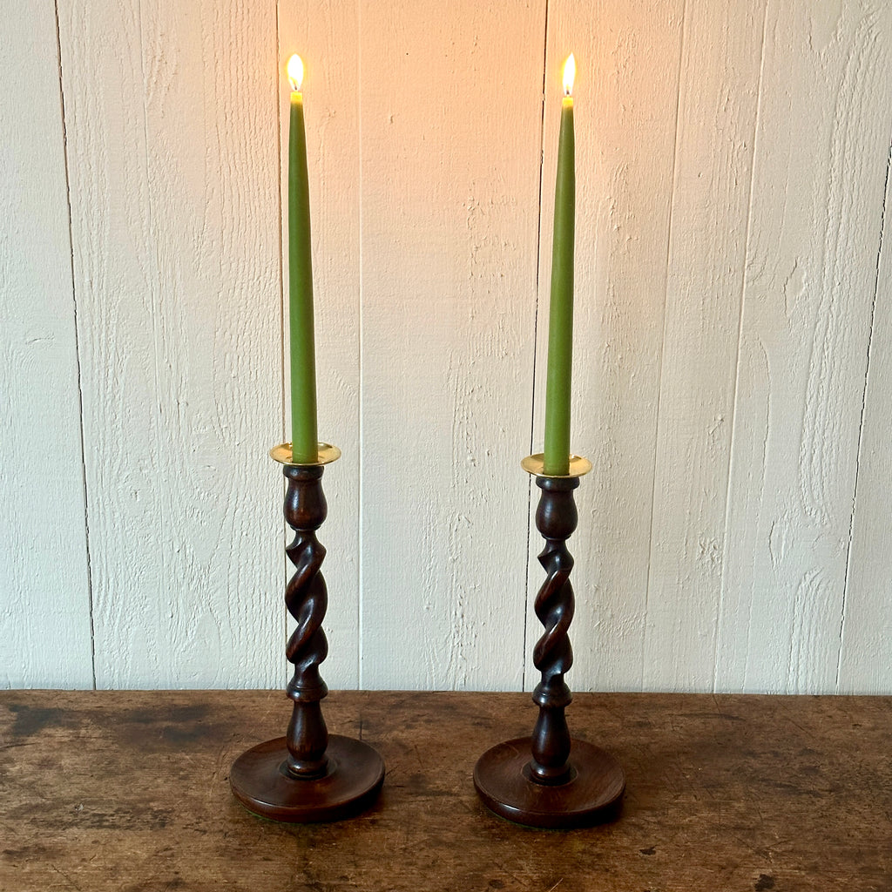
**Question:** Give me the range from the camera to the wooden candlestick @ (307, 740).
a. 118 cm b. 42 cm c. 84 cm d. 60 cm
**Answer:** a

**Question:** Kindly provide the distance between the green taper candle @ (561, 289) and the surface at (606, 368).
a. 20 cm b. 4 cm c. 44 cm d. 9 cm
**Answer:** a

**Question:** Of the surface at (198, 587) and the green taper candle @ (561, 289), which has the smaller depth?
a. the green taper candle @ (561, 289) b. the surface at (198, 587)
**Answer:** a

**Question:** From this vantage point, how far off is the round wooden candlestick base @ (311, 793)?
a. 78 cm b. 52 cm c. 117 cm
**Answer:** c

**Question:** Depth estimate for the turned wood baluster @ (307, 623), please.
a. 62 cm b. 117 cm
**Answer:** b

**Question:** How far into the scene is the surface at (622, 610), counting from the camera?
a. 138 cm b. 251 cm c. 457 cm d. 76 cm
**Answer:** a

**Question:** how far between the wooden candlestick @ (307, 740) and the turned wood baluster @ (307, 623)
a. 33 cm b. 59 cm c. 10 cm d. 18 cm
**Answer:** c

**Question:** What distance separates the round wooden candlestick base @ (311, 793) from the surface at (622, 610)?
a. 329 cm b. 77 cm c. 159 cm d. 37 cm
**Answer:** d

